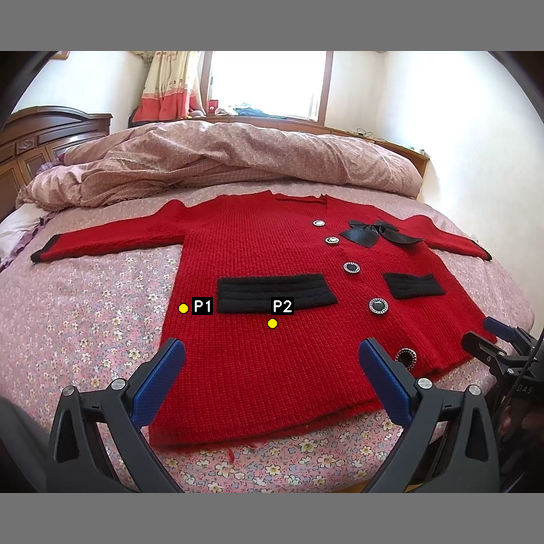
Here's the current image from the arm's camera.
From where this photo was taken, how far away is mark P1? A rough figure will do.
18 cm.
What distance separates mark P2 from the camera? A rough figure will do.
18 cm.
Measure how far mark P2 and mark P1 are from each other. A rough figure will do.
8 cm.
